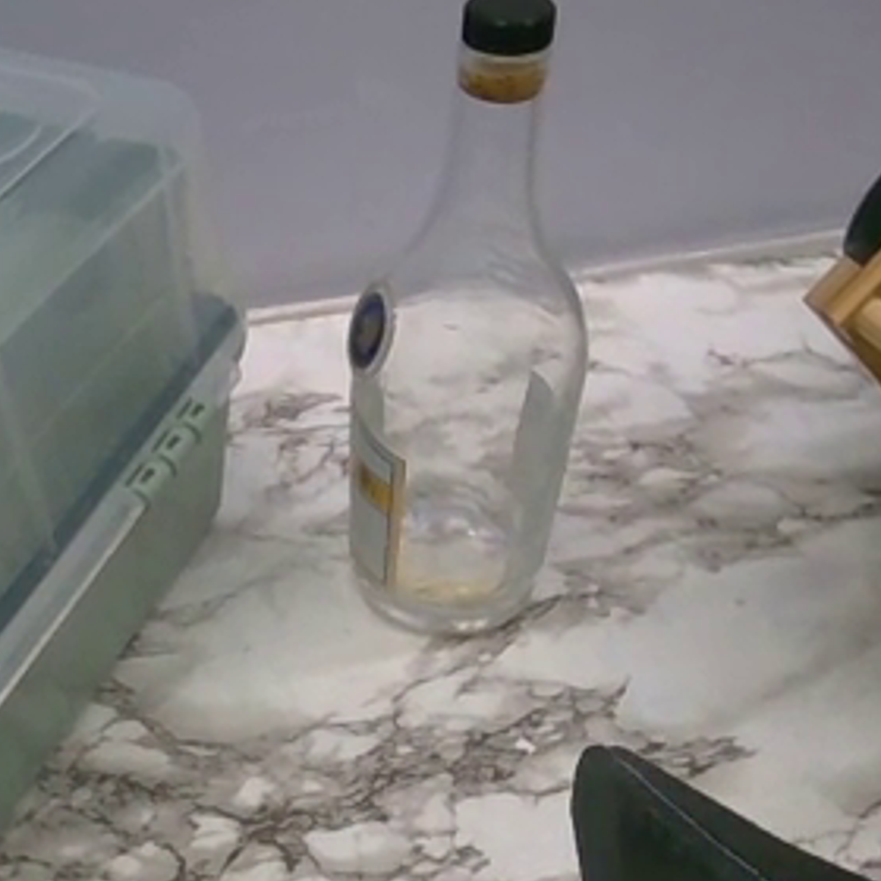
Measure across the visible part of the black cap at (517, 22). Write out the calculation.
Actual size ≈ 2.7 cm
Edge pixels: (464, 22), (555, 22)
Apparent size = 555 - 464 = 91 px
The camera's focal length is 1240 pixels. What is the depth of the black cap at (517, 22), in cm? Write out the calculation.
Distance = focal length · actual size / apparent size = 1240 · 2.7 / 91 = 36.8 cm
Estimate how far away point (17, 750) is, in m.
0.462
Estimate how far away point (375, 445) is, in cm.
47.9
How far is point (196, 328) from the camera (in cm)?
49.0
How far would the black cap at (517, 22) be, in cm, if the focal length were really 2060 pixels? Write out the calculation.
Distance = focal length · actual size / apparent size = 2060 · 2.7 / 91 = 61.1 cm
